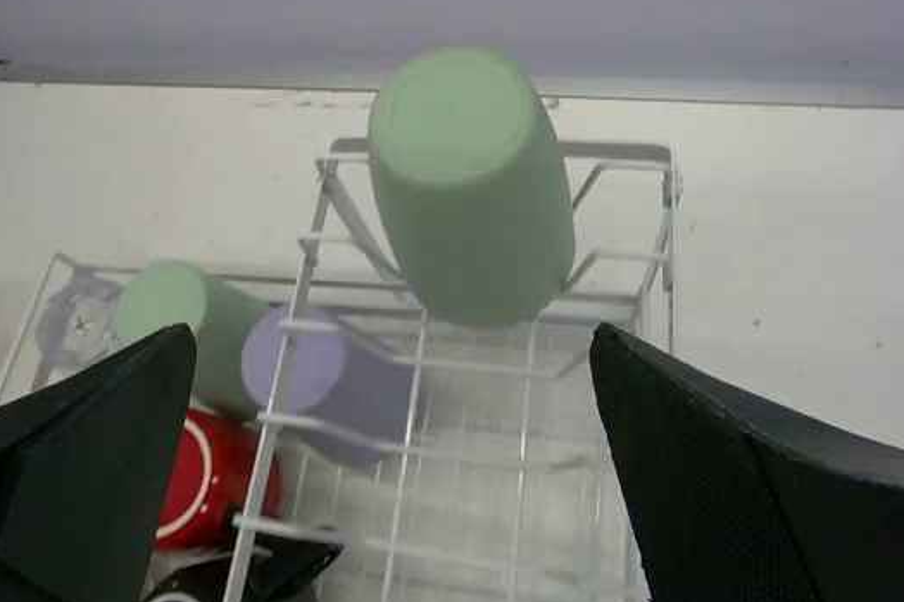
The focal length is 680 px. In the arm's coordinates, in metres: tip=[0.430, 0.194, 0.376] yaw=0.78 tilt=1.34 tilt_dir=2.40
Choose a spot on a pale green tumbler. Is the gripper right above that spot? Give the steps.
Pale green tumbler: at (466, 161)
Spot straight below the gripper: (507, 489)
Error right in the picture ≈ 0.017 m (measured in the arm's xy plane; from this camera angle, the point appears left of the landing spot)
Error up in the picture ≈ 0.057 m
Picture right, in the arm's axes = (cos(yaw), sin(yaw)) = (cos(0.78), sin(0.78)) = (0.711, 0.703)
Picture up, in the arm's axes = (-sin(yaw), cos(yaw)) = (-0.703, 0.711)
Move = error right · picture right + error up · picture up = 0.017 · (0.711, 0.703) + 0.057 · (-0.703, 0.711) = (-0.028, 0.052) m
Target = tip + move = (0.430, 0.194) + (-0.028, 0.052) = (0.402, 0.246) m
Length of the move = √((-0.028)² + 0.052²) = 0.059 m
Lined up (within 0.02 m)? 0.059 ≥ 0.02, so no
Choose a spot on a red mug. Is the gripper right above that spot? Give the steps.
Red mug: at (216, 451)
Spot straight below the gripper: (507, 489)
Error right in the picture ≈ -0.156 m
Error up in the picture ≈ 0.012 m
Picture right, in the arm's axes = (cos(yaw), sin(yaw)) = (cos(0.78), sin(0.78)) = (0.711, 0.703)
Picture up, in the arm's axes = (-sin(yaw), cos(yaw)) = (-0.703, 0.711)
Move = error right · picture right + error up · picture up = -0.156 · (0.711, 0.703) + 0.012 · (-0.703, 0.711) = (-0.119, -0.101) m
Target = tip + move = (0.430, 0.194) + (-0.119, -0.101) = (0.311, 0.093) m
Length of the move = √((-0.119)² + (-0.101)²) = 0.156 m
Lined up (within 0.02 m)? 0.156 ≥ 0.02, so no
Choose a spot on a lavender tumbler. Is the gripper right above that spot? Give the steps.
Lavender tumbler: at (347, 385)
Spot straight below the gripper: (507, 489)
Error right in the picture ≈ -0.068 m
Error up in the picture ≈ 0.038 m
Picture right, in the arm's axes = (cos(yaw), sin(yaw)) = (cos(0.78), sin(0.78)) = (0.711, 0.703)
Picture up, in the arm's axes = (-sin(yaw), cos(yaw)) = (-0.703, 0.711)
Move = error right · picture right + error up · picture up = -0.068 · (0.711, 0.703) + 0.038 · (-0.703, 0.711) = (-0.075, -0.021) m
Target = tip + move = (0.430, 0.194) + (-0.075, -0.021) = (0.355, 0.173) m
Length of the move = √((-0.075)² + (-0.021)²) = 0.078 m
Lined up (within 0.02 m)? 0.078 ≥ 0.02, so no
